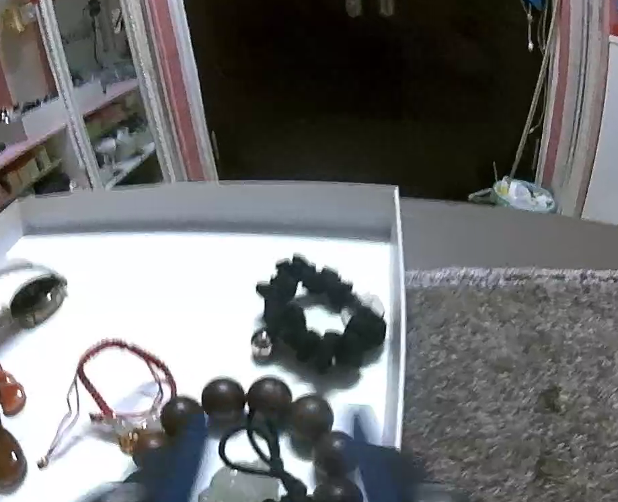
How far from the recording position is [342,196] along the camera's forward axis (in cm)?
27.1

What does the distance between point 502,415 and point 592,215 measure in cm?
146.7

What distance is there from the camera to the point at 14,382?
0.18 metres

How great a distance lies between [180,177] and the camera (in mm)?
1599

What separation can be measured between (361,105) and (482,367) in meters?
1.58

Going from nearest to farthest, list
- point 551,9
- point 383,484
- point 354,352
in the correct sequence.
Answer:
point 383,484 < point 354,352 < point 551,9

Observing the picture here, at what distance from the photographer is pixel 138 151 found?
206.3 centimetres

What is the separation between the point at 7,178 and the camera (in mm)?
1208

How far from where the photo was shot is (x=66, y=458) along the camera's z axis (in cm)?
14.9

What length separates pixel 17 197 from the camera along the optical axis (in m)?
1.28

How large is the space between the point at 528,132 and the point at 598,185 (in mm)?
428

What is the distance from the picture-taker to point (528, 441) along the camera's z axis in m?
0.15

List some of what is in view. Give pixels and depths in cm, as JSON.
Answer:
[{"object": "dark door", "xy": [374, 67], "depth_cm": 152.2}]

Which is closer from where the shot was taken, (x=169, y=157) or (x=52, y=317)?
(x=52, y=317)

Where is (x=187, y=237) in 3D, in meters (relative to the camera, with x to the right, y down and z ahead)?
(-0.087, -0.011, 0.292)

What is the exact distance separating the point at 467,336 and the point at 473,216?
139 millimetres

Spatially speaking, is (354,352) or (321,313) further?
(321,313)

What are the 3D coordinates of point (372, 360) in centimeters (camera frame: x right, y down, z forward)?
(3.1, 5.2, 19.3)
